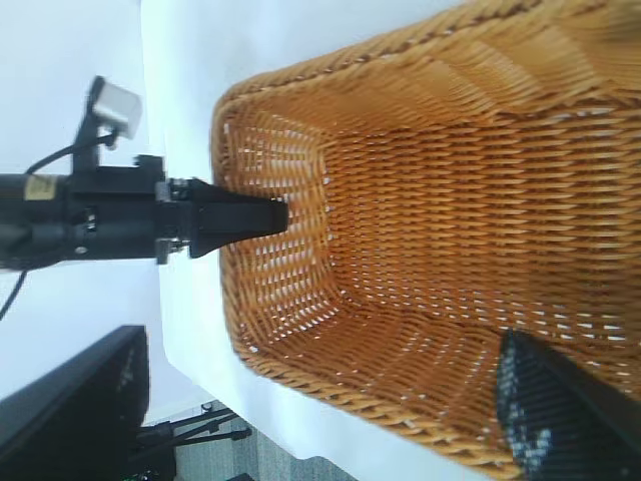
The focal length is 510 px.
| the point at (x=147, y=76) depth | 28.2 inches |
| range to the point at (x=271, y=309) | 14.3 inches |
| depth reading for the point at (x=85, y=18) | 27.0 inches |
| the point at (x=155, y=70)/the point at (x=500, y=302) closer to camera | the point at (x=500, y=302) |
